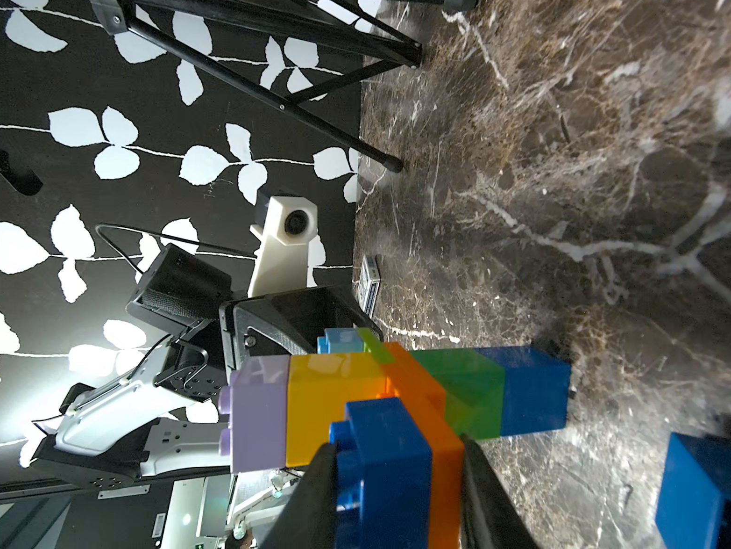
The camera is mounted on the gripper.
Operator: Should you shift left or right to be lined up with the yellow brick at [330, 380]?
1. left 2. right
Robot: 1
Operator: distance from camera to the yellow brick at [330, 380]?
1. 19 centimeters 2. 29 centimeters 3. 12 centimeters 4. 8 centimeters
Robot: 3
Operator: Camera distance of the blue lego brick at [384, 458]?
1. 6 centimeters 2. 4 centimeters 3. 8 centimeters
Robot: 3
